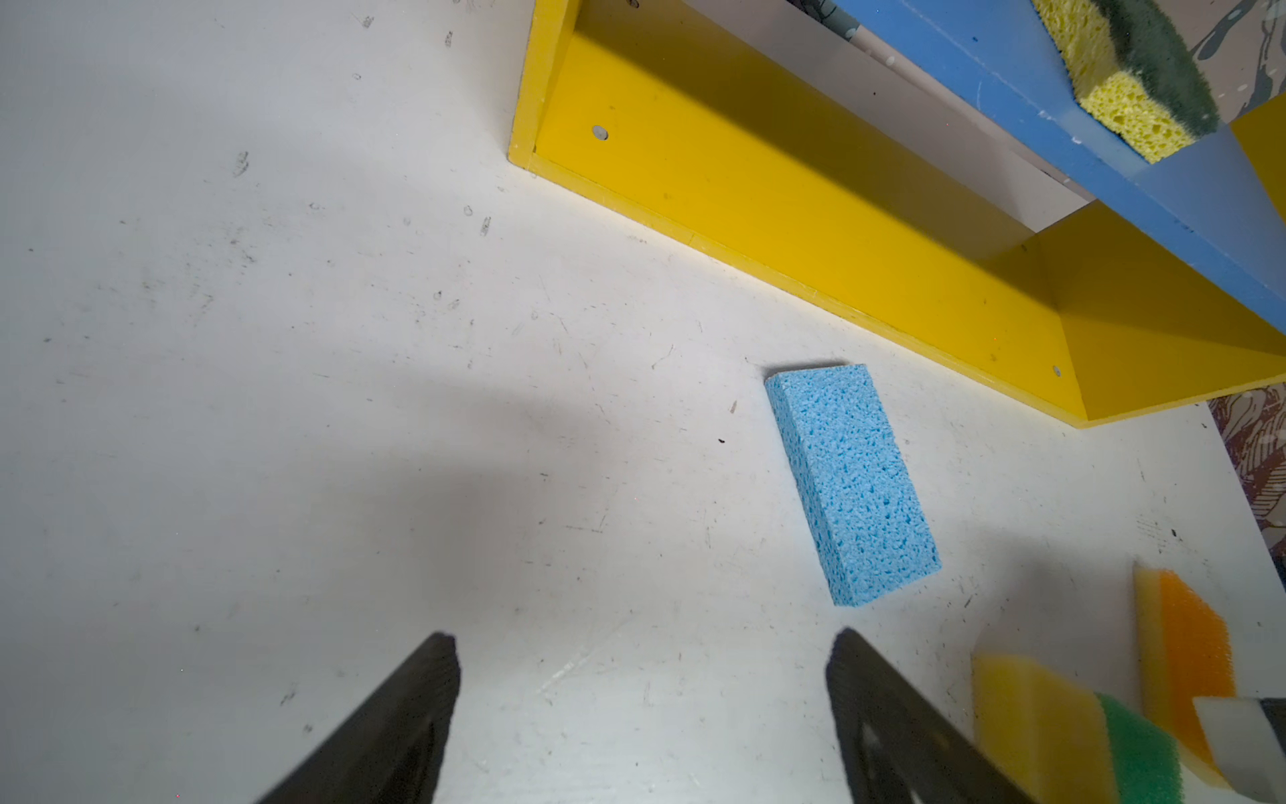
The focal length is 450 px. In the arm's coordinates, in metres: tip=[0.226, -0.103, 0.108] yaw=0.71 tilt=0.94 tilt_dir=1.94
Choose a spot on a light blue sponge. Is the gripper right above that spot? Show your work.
Light blue sponge: at (852, 484)
Where the gripper would land: (536, 623)
Offset right in the picture ≈ 0.166 m
Offset up in the picture ≈ 0.063 m
Picture right, in the arm's axes = (cos(yaw), sin(yaw)) = (cos(0.71), sin(0.71)) = (0.758, 0.652)
Picture up, in the arm's axes = (-sin(yaw), cos(yaw)) = (-0.652, 0.758)
Move = offset right × picture right + offset up × picture up = 0.166 × (0.758, 0.652) + 0.063 × (-0.652, 0.758) = (0.085, 0.156) m
New position = tip + move = (0.226, -0.103) + (0.085, 0.156) = (0.311, 0.053) m
Length of the move = √(0.085² + 0.156²) = 0.178 m
Lined up (within 0.02 m)? 0.178 ≥ 0.02, so no
